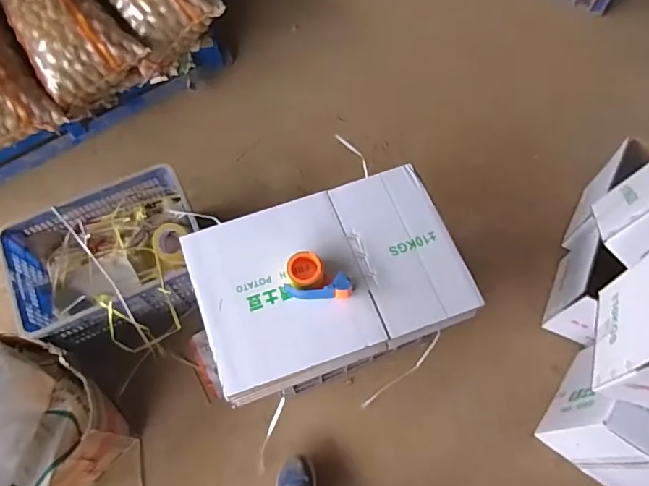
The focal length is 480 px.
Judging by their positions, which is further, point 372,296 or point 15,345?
point 15,345

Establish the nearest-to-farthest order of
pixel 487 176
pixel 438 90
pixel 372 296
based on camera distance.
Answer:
pixel 372 296
pixel 487 176
pixel 438 90

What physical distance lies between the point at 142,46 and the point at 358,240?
1.039m

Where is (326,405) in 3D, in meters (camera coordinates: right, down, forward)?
(0.007, 0.488, 1.414)

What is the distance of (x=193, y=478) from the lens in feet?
4.484

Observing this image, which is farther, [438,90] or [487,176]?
[438,90]

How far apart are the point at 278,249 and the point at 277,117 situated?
96.0 centimetres

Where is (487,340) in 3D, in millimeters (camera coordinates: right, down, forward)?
(505, 307, 1488)

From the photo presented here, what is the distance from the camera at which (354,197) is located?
123.2cm

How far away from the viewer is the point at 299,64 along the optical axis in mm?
2104

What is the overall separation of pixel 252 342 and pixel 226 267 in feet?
0.622

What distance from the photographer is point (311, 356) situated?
110.6 cm

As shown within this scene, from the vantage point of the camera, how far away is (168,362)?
1.457m

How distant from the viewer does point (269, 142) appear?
1.856 meters

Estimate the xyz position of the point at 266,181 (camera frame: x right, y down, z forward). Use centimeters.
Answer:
(-20.7, -21.4, 175.1)

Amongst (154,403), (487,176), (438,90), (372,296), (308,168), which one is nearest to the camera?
(372,296)

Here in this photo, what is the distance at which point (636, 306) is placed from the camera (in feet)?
3.126

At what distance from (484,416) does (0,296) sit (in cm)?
168.2

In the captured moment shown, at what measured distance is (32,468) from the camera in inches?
46.55

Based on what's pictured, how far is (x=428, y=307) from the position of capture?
1.108 metres

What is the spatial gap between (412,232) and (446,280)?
0.145m

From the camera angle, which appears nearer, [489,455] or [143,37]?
[489,455]

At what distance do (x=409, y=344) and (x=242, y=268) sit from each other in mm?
623
